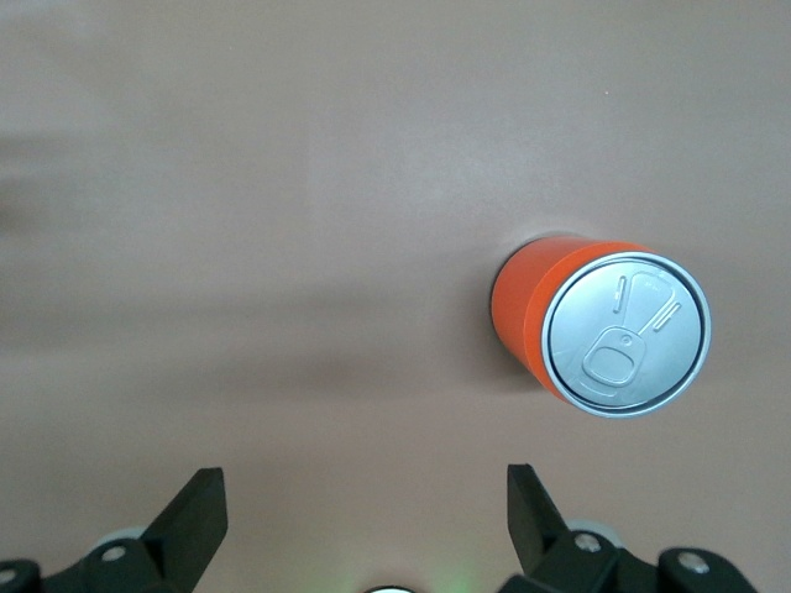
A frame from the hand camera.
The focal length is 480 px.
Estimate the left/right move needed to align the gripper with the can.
21.3 centimetres right
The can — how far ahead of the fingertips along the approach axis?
approximately 29.4 centimetres
